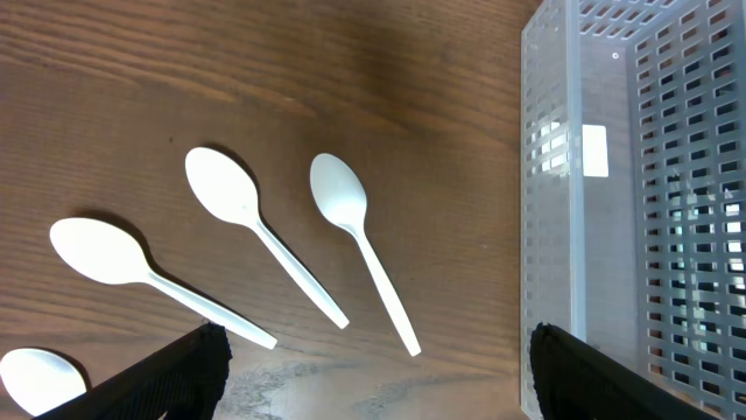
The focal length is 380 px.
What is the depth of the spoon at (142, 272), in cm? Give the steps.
Physical size ≈ 17.3 cm
Edge pixels: (53, 227), (275, 339)
Size in the image = √((275 - 53)² + (339 - 227)²) = 249 px
Distance = focal length · physical size / size in the image = 380 · 17.3 / 249 = 26.4 cm
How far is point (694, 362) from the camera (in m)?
0.269
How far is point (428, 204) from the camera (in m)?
0.304
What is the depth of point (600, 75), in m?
0.334
